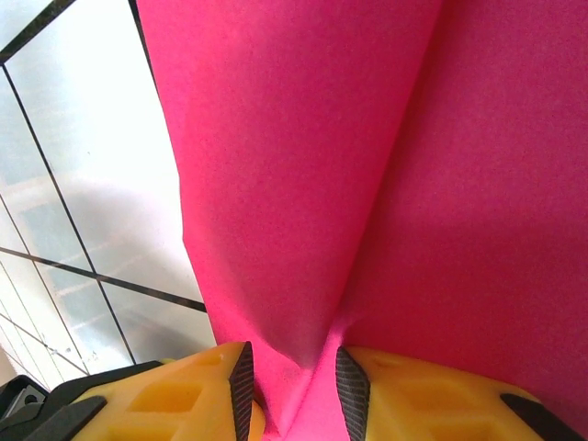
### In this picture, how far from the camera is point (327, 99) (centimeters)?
Close to 6.3 cm.

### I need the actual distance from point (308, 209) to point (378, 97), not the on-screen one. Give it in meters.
0.026 m

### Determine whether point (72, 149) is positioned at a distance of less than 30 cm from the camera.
yes

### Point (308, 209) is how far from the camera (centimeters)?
I'd say 7.5 cm.

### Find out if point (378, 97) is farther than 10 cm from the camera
no

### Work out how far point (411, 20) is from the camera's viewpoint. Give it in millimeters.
Looks like 52 mm.

